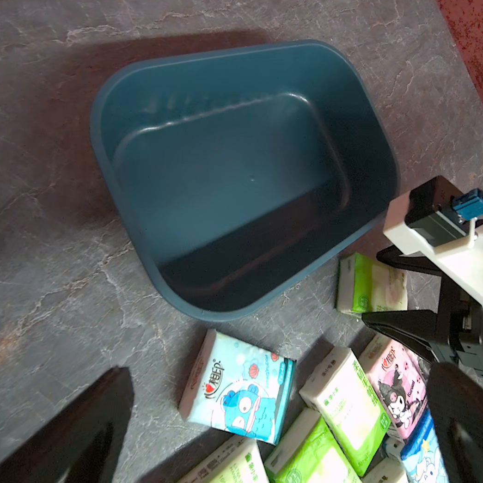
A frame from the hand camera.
Was the camera aimed too far right to have the green pack centred?
No
Which way should the green pack slide to reach the farther side edge of the photo, right or left?
Left
